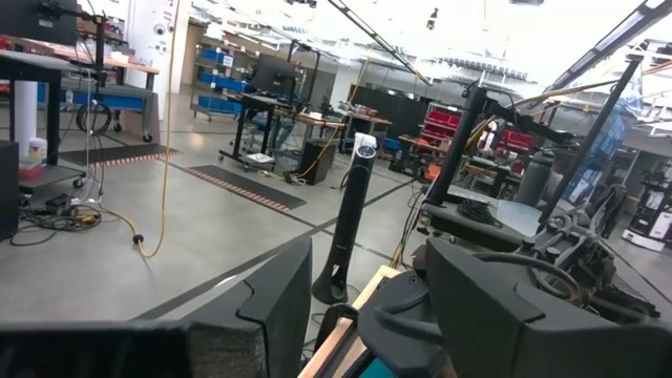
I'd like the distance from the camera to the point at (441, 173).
Depth: 1.11 meters.
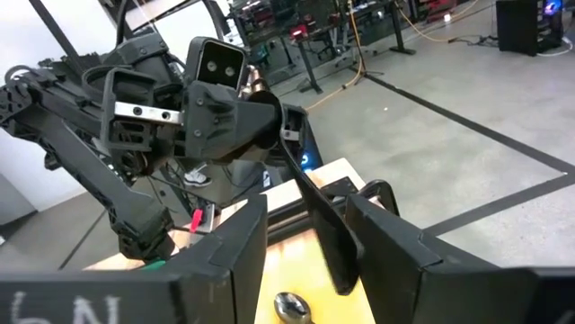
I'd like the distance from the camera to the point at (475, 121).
Depth: 2.05 meters.
